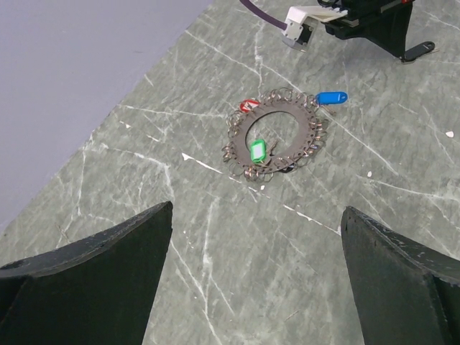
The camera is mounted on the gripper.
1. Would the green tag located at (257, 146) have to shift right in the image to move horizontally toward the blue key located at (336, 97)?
yes
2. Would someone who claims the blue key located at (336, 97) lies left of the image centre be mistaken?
yes
